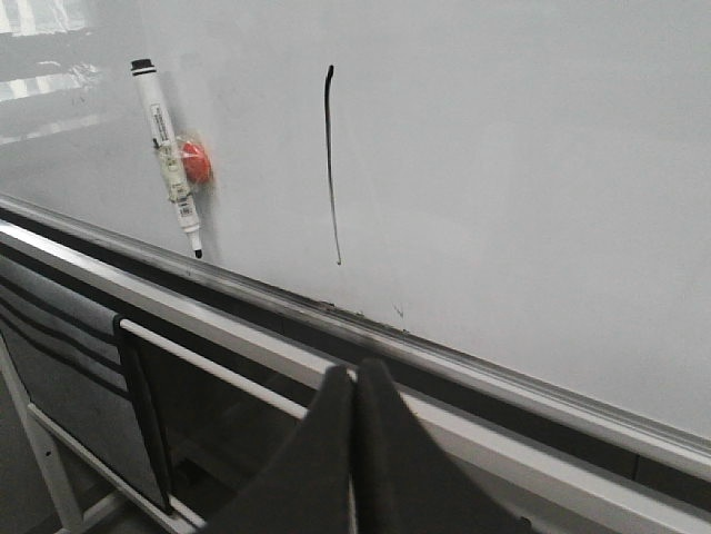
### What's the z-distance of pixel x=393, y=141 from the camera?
About 27.6 cm

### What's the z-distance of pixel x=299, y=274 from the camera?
About 36.1 cm

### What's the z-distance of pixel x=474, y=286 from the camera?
About 27.9 cm

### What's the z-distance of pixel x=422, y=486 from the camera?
About 6.9 cm

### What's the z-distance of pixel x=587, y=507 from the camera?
About 28.6 cm

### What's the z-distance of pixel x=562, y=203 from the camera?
About 23.6 cm

